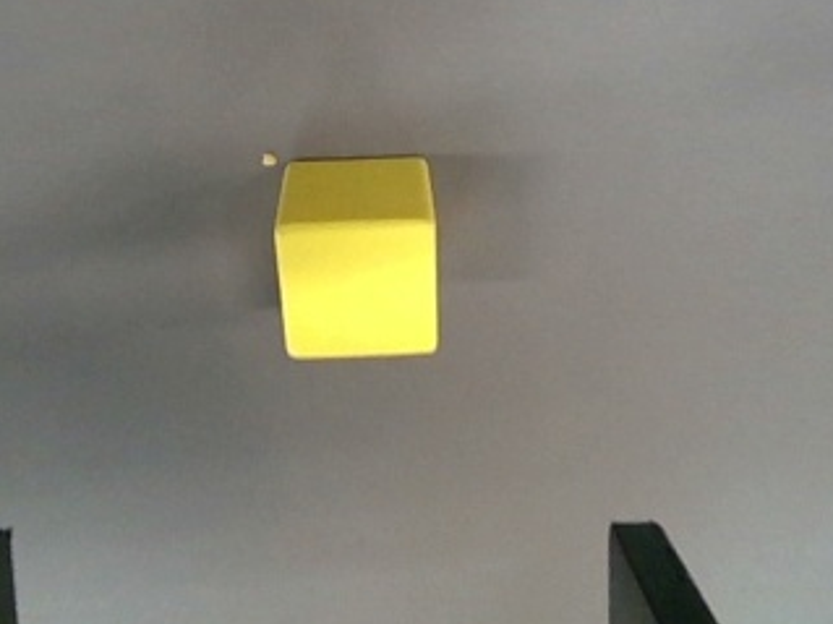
Does the yellow block measure less than 3 centimetres from side to side? (yes/no) no
